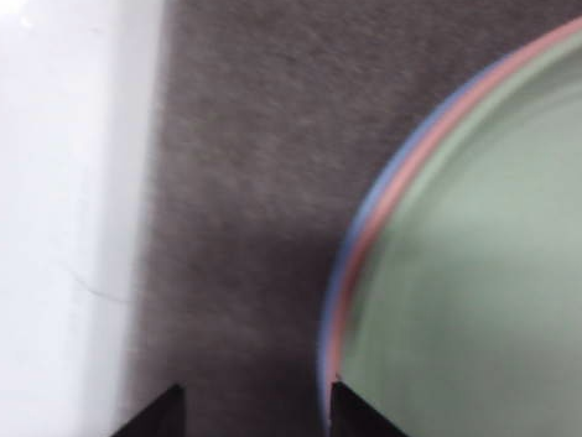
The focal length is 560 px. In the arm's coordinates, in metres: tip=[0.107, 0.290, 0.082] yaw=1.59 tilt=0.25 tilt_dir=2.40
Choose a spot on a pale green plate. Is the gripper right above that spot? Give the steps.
Pale green plate: pixel (495, 329)
Where the gripper would land: (225, 322)
Error right in the picture ≈ 0.092 m
Error up in the picture ≈ -0.003 m
Picture right, in the arm's axes = (cos(yaw), sin(yaw)) = (cos(1.59), sin(1.59)) = (-0.019, 1.000)
Picture up, in the arm's axes = (-sin(yaw), cos(yaw)) = (-1.000, -0.019)
Move = error right · picture right + error up · picture up = 0.092 · (-0.019, 1.000) + (-0.003) · (-1.000, -0.019) = (0.001, 0.092) m
New position = tip + move = (0.107, 0.290) + (0.001, 0.092) = (0.108, 0.382) m
Length of the move = √(0.001² + 0.092²) = 0.092 m
Lined up (within 0.02 m)? 0.092 ≥ 0.02, so no
